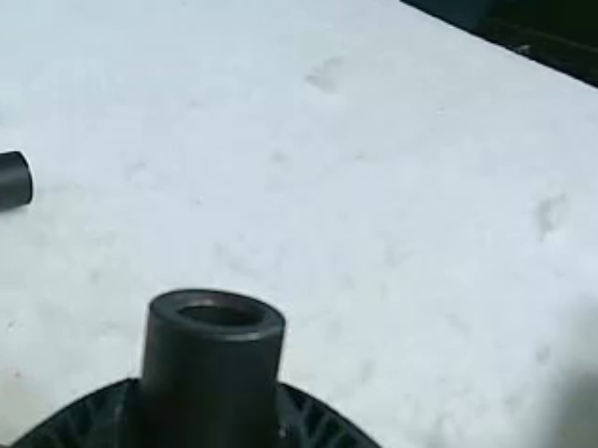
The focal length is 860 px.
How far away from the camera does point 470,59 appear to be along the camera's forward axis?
1.373 ft

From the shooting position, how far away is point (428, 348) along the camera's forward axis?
277mm

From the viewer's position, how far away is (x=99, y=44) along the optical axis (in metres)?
0.352

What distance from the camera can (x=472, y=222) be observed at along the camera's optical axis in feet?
1.079

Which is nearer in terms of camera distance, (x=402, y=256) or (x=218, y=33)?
(x=402, y=256)

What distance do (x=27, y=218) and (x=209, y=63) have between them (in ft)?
0.401

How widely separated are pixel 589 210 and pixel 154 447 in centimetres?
27.2

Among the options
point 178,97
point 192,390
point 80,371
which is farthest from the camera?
point 178,97

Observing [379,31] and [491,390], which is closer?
[491,390]

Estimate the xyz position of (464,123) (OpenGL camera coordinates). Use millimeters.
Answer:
(70, 42, -376)

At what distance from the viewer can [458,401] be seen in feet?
0.866

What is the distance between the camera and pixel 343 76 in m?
0.381

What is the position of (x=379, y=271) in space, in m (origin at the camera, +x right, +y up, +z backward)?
(0.027, -0.016, -0.297)

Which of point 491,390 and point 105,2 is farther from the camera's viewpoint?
point 105,2

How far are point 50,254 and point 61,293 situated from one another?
17 millimetres

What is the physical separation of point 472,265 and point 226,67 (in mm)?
133

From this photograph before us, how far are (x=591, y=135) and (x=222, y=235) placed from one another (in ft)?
0.630

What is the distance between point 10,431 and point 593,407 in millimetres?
177

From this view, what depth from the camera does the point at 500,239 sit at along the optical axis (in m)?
0.327

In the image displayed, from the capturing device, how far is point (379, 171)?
0.338 m

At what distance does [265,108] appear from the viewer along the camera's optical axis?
0.349 m

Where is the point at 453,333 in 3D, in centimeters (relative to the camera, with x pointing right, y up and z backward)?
(5.0, -3.6, -28.4)

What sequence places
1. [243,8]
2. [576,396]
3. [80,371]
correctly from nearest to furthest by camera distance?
1. [80,371]
2. [576,396]
3. [243,8]
